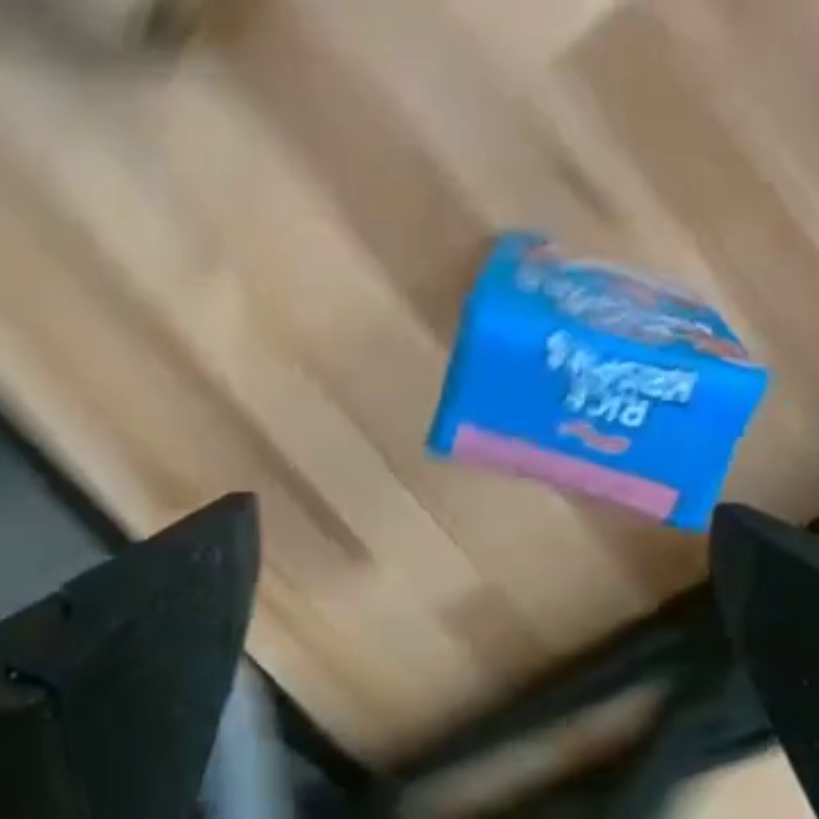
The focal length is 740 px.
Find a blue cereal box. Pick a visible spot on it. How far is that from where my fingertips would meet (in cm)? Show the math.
Where the fingertips would meet: pixel (489, 536), depth ≈ 10.9 cm
Blue cereal box: pixel (597, 387), depth ≈ 17.1 cm
Ahead = object depth - fingertip depth = 17.1 - 10.9 = 6.2 cm
Right of the fingertips ≈ 3.1 cm
Down from the fingertips ≈ -2.4 cm
Distance = √(ahead² + right² + down²) = √(6.2² + 3.1² + (-2.4)²) = 7.3 cm
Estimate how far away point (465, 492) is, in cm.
33.0
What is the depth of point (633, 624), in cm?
33.7
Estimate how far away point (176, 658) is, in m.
0.079
